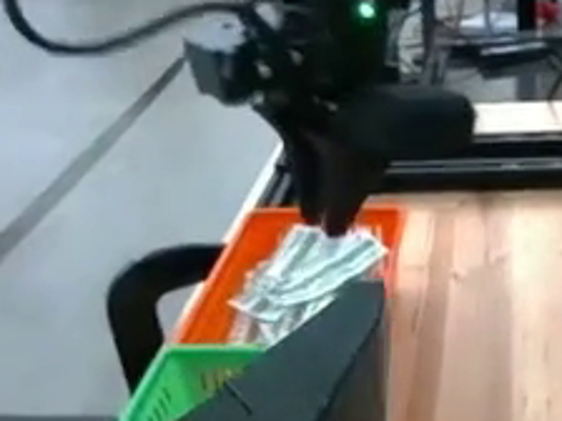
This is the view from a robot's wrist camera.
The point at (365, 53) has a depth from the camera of 17.0 in.
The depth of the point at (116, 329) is 22.6 in.
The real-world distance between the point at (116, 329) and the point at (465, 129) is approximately 11.3 in.
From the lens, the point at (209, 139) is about 117.0 in away.
